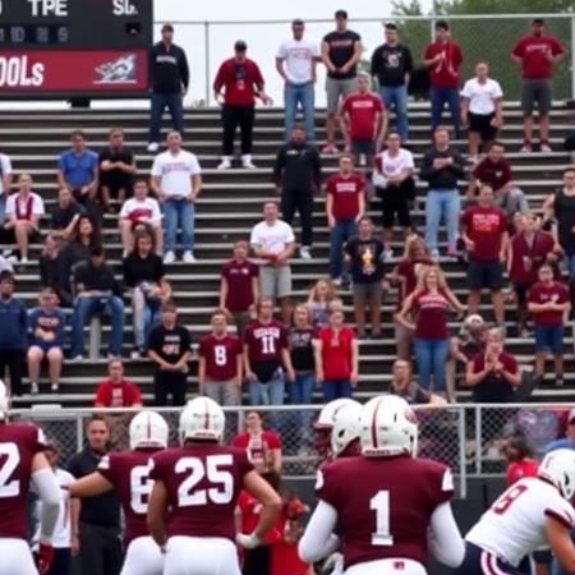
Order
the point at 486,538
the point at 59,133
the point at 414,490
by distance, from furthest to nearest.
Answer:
the point at 59,133, the point at 486,538, the point at 414,490

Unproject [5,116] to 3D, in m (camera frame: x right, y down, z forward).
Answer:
(-4.09, -2.47, 35.95)

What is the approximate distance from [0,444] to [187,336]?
15029 mm

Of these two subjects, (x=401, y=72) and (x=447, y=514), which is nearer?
(x=447, y=514)

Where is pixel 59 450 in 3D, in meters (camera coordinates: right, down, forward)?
(-2.37, 1.69, 25.58)

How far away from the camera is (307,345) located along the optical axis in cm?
2736

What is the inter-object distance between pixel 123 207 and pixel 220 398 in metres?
4.75

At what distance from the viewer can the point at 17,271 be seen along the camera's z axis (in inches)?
1235

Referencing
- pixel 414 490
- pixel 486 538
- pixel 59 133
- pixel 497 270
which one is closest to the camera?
pixel 414 490

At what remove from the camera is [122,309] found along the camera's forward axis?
95.8 feet

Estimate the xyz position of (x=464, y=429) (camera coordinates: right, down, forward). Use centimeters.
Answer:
(183, 147, 2549)

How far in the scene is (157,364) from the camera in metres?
27.5

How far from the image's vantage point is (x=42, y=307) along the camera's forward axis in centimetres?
2883

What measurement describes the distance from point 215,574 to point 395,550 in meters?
3.13

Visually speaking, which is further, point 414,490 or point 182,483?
point 182,483

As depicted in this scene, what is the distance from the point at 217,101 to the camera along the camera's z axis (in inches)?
1447

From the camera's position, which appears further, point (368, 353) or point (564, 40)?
point (564, 40)

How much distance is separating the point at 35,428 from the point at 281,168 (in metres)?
19.1

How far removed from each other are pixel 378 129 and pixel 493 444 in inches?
318

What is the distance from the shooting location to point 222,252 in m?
32.8

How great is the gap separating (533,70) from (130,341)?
7708 mm

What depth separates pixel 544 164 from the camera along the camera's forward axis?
34486 millimetres

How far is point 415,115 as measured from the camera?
118 ft
